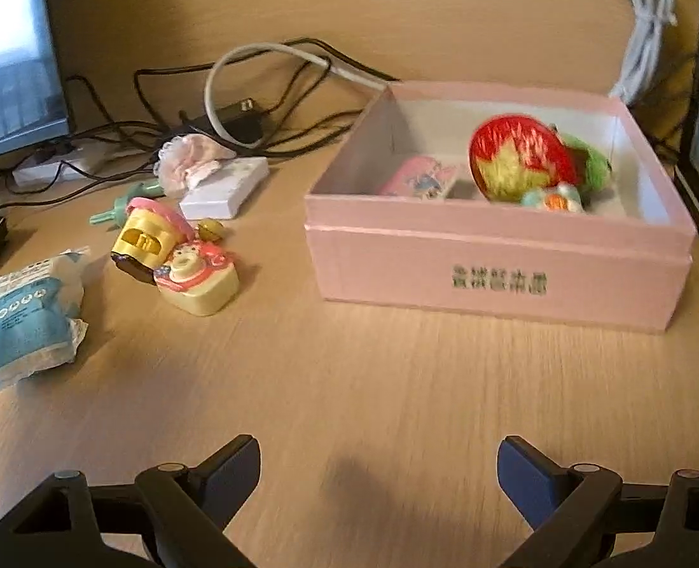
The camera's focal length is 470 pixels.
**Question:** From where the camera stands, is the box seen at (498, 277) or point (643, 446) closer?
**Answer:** point (643, 446)

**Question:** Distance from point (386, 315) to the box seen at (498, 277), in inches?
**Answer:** roughly 2.6 in

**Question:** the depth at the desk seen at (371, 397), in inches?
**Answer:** roughly 8.8 in

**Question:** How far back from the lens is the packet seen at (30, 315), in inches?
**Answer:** roughly 9.9 in

